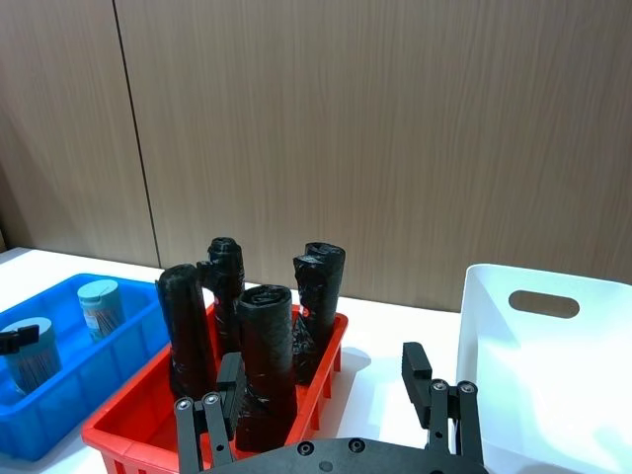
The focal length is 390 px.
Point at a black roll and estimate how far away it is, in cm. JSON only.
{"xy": [192, 369], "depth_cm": 39.2}
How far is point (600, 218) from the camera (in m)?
0.503
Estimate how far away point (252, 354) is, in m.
0.340
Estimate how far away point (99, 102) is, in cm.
67.1
